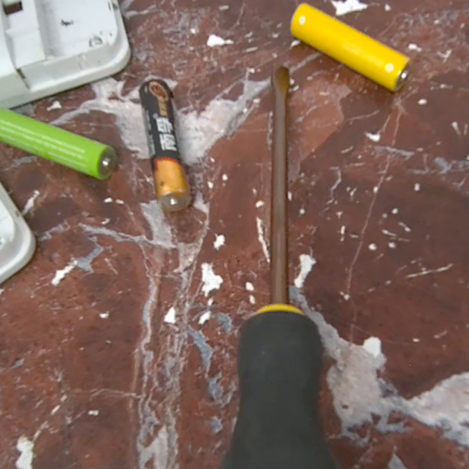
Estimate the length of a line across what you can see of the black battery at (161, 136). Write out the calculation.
Actual span ~ 4.6 cm
Endpoints: (151, 79), (176, 210)
Span in pixels = sqrt((176 - 151)**2 + (210 - 79)**2) = 133 px
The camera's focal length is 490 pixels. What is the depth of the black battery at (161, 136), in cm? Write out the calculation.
Depth = focal length * actual span / span in pixels = 490 * 4.6 / 133 = 16.9 cm
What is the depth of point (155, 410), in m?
0.14
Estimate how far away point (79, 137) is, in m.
0.16
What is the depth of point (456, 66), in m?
0.17
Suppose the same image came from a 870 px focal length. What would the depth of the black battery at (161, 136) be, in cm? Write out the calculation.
Depth = focal length * actual span / span in pixels = 870 * 4.6 / 133 = 30.1 cm
